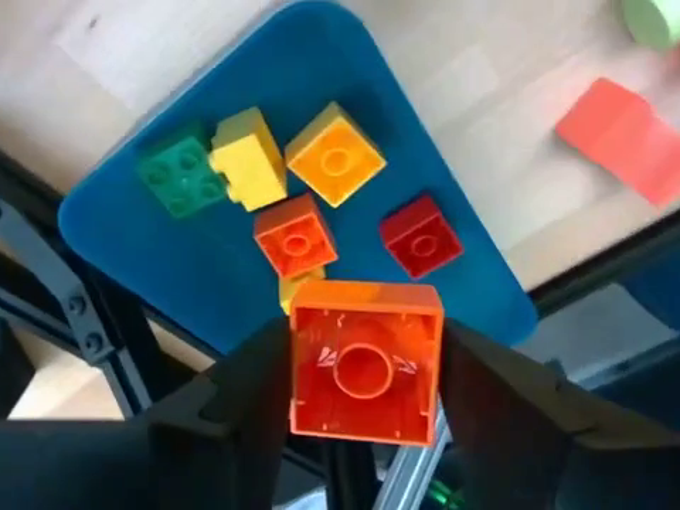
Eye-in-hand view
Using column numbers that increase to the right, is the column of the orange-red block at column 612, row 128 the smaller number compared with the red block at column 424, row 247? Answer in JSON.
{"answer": "no"}
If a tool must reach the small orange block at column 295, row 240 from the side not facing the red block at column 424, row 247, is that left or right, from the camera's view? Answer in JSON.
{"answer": "left"}
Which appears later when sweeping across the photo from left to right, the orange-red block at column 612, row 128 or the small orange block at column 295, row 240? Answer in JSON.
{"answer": "the orange-red block"}
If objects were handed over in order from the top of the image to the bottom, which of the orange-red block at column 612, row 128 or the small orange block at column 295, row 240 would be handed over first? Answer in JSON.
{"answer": "the orange-red block"}
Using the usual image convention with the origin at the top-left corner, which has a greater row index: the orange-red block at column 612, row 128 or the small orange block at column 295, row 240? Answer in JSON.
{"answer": "the small orange block"}
